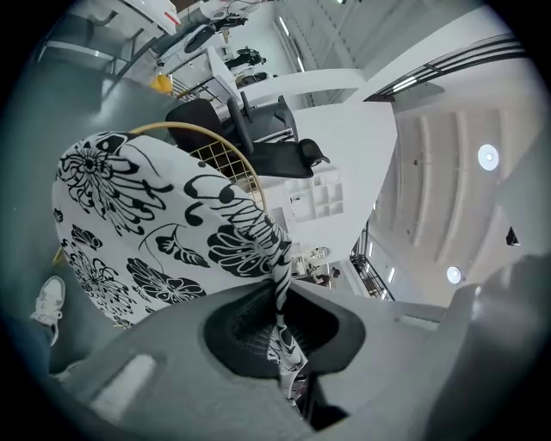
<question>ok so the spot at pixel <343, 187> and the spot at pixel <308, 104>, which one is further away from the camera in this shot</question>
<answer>spot at pixel <308, 104></answer>
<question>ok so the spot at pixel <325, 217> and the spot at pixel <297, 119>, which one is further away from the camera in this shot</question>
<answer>spot at pixel <325, 217></answer>
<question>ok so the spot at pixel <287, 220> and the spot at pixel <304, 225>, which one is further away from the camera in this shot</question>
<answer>spot at pixel <304, 225></answer>
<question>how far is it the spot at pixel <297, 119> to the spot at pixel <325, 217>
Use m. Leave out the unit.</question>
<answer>2.13</answer>
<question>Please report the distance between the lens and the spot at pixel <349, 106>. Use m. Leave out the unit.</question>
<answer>1.94</answer>
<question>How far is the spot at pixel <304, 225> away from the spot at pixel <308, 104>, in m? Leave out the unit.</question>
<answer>4.04</answer>
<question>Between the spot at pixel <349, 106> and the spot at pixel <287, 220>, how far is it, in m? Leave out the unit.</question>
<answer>2.68</answer>
